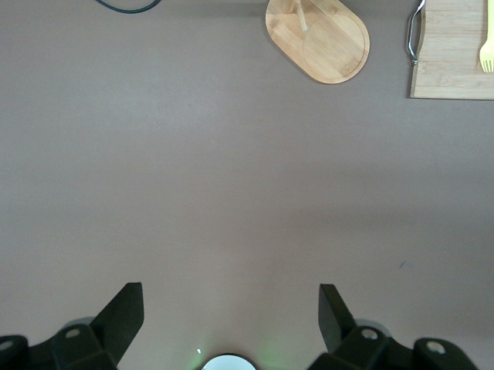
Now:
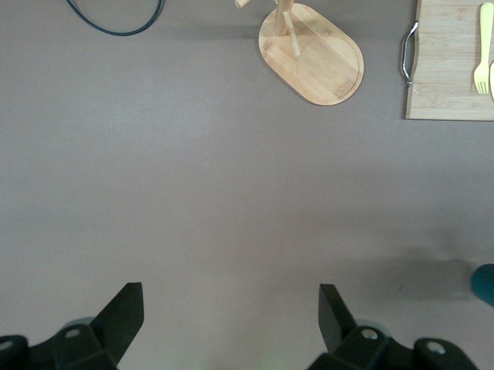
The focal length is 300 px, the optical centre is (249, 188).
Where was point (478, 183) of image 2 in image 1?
[481, 162]
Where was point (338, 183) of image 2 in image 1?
[342, 161]
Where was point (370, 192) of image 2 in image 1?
[374, 170]
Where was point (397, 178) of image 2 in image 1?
[401, 157]
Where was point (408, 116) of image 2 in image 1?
[413, 94]
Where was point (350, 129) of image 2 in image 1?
[355, 108]
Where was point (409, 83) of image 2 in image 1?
[414, 62]
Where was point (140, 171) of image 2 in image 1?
[148, 149]
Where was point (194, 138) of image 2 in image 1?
[200, 116]
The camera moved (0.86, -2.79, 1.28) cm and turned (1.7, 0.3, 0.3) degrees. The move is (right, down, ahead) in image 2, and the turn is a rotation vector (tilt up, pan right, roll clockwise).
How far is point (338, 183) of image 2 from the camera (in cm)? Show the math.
Match in image 1: (342, 161)
Lens distortion: small
Corrected for the turn = (342, 161) rotated by (-1.7, -0.3, -0.3) degrees = (340, 170)
Parallax in y = 170 - 183 = -13 px
Pixels from centre = 170 - 188 = -18 px
Depth = (focal length * move down - pixels from centre * move ahead) / parallax = (300 * (-2.79) - (-18) * 1.28) / (-13) = (-837 - (-23.04)) / (-13) = -813.96 / (-13) = 62.6 cm
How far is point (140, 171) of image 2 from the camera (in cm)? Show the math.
Match in image 1: (148, 149)
Lens distortion: small
Corrected for the turn = (148, 149) rotated by (-1.7, -0.3, -0.3) degrees = (146, 158)
Parallax in y = 158 - 171 = -13 px
Pixels from centre = 158 - 188 = -30 px
Depth = (focal length * move down - pixels from centre * move ahead) / parallax = (300 * (-2.79) - (-30) * 1.28) / (-13) = (-837 - (-38.4)) / (-13) = -798.6 / (-13) = 61.4 cm
